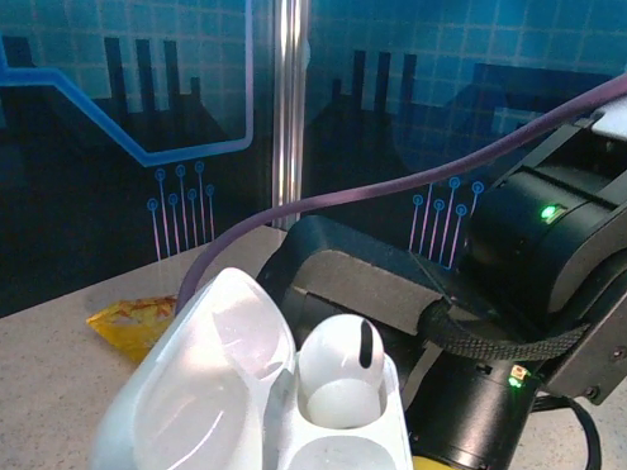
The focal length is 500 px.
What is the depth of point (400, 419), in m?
0.08
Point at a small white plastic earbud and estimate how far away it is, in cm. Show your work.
Position in the image: (341, 349)
Edge pixels: (298, 360), (382, 348)
Size in pixels = √((382 − 298)² + (360 − 348)²) = 85 px
Real size ≈ 1.5 cm
Depth = focal length × real size ÷ size in pixels = 500 × 1.5 ÷ 85 = 8.8 cm
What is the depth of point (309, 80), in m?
0.82
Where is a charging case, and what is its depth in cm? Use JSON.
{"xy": [212, 469], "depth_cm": 5.7}
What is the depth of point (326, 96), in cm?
81.8
